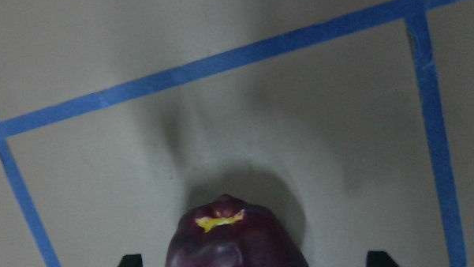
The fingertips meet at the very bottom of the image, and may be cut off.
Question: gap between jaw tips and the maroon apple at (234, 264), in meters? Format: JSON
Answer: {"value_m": 0.009}

